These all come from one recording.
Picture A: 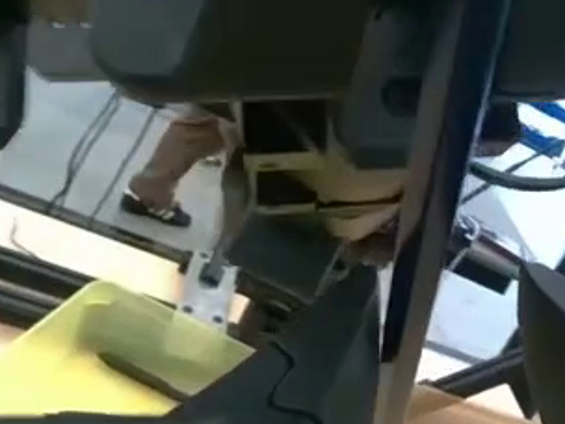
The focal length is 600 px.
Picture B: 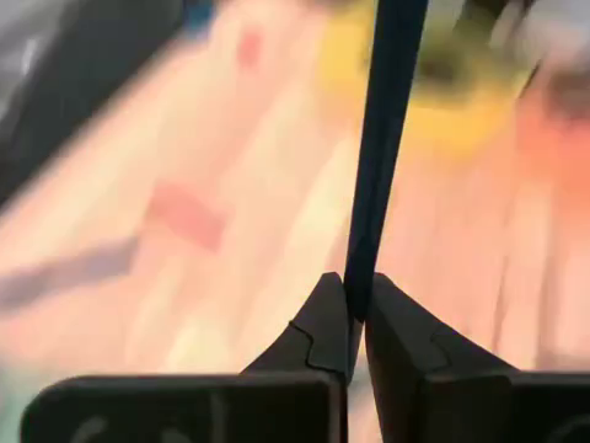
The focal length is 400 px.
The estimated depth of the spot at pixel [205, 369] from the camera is 349 millimeters.
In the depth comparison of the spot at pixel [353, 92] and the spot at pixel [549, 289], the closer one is the spot at pixel [549, 289].
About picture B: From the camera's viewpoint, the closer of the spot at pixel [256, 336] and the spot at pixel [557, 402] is the spot at pixel [557, 402].
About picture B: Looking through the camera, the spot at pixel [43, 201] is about 404 millimeters away.
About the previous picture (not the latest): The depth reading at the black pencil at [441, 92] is 72 millimeters.
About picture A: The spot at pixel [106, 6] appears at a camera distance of 73 millimeters.
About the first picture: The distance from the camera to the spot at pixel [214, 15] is 67 millimeters.
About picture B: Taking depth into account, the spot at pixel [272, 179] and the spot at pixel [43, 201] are 230 millimeters apart.
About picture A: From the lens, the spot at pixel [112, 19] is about 73 millimeters away.
